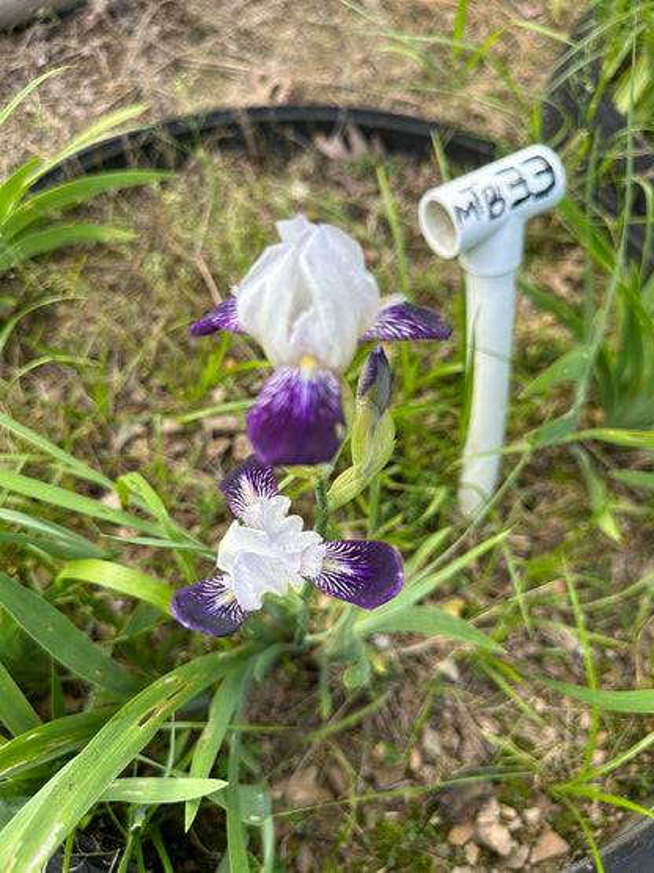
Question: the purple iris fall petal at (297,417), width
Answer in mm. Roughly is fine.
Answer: 36

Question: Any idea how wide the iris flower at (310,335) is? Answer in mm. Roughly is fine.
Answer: 97

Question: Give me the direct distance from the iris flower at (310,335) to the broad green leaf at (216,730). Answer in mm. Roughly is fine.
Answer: 243

